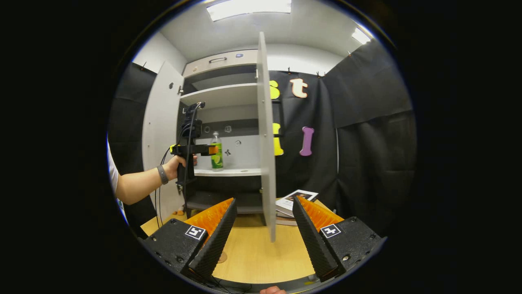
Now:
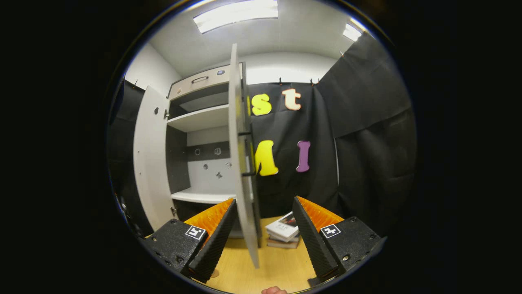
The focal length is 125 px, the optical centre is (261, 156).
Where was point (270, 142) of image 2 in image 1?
[278, 125]
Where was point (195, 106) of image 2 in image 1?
[207, 85]
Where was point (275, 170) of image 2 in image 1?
[281, 152]
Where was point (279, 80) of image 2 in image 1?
[288, 69]
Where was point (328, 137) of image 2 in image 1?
[330, 126]
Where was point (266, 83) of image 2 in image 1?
[275, 70]
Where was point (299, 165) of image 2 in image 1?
[302, 150]
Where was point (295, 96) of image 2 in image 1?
[302, 86]
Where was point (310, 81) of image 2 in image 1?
[317, 73]
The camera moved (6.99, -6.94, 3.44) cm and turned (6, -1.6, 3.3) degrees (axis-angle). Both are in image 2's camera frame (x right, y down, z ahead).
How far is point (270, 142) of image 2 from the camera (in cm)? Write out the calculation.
Match in image 1: (278, 125)
Lens distortion: too large to triangulate
Depth by eye ≈ 98.6 cm
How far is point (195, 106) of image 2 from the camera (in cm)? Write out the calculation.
Match in image 1: (207, 85)
Lens distortion: too large to triangulate
Depth by eye ≈ 66.3 cm
